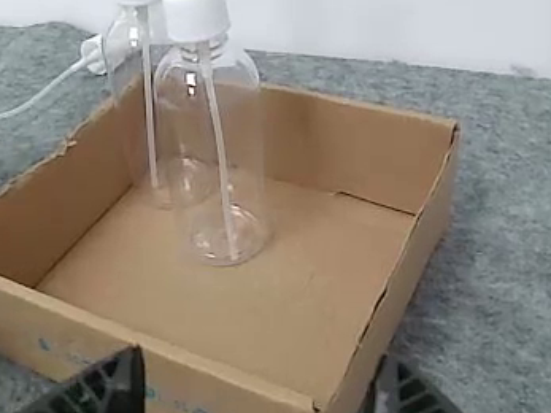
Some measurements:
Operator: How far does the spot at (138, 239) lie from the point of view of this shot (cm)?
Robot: 42.6cm or so.
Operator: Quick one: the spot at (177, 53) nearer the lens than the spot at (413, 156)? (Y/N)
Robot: Y
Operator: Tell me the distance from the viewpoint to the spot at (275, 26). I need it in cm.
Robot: I'd estimate 59.3cm.
